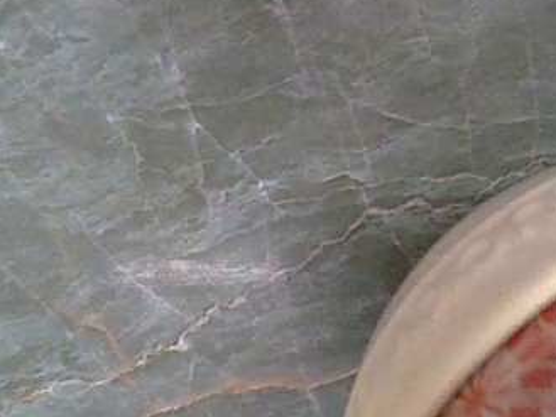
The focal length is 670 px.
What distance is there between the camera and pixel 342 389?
15.2 centimetres

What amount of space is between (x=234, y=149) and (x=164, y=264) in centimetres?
2.8

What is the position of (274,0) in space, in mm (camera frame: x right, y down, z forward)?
(0, -37, 120)

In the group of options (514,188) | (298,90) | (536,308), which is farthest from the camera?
(298,90)

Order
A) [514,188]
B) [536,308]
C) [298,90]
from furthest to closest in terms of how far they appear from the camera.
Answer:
[298,90] → [514,188] → [536,308]

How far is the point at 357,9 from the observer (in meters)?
0.121

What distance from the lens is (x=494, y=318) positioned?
0.079 meters

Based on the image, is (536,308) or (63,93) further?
(63,93)

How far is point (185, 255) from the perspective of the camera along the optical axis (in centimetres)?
13.6

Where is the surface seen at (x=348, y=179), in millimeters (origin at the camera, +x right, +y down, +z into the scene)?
(14, -6, 133)

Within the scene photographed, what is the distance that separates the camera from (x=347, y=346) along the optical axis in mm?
148

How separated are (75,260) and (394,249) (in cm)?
6.4

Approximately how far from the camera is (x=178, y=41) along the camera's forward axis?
0.397 feet

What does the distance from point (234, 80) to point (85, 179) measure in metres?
0.033

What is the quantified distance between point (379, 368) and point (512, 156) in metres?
0.061

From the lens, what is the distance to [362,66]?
0.125m

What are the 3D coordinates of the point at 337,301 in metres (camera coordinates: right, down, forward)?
(0.013, 0.020, 0.143)

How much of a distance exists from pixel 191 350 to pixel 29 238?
0.129ft

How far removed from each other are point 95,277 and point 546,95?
9.7 centimetres

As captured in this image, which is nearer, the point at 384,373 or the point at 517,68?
the point at 384,373

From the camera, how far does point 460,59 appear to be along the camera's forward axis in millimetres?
126

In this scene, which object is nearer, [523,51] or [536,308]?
[536,308]

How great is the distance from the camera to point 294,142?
0.129m
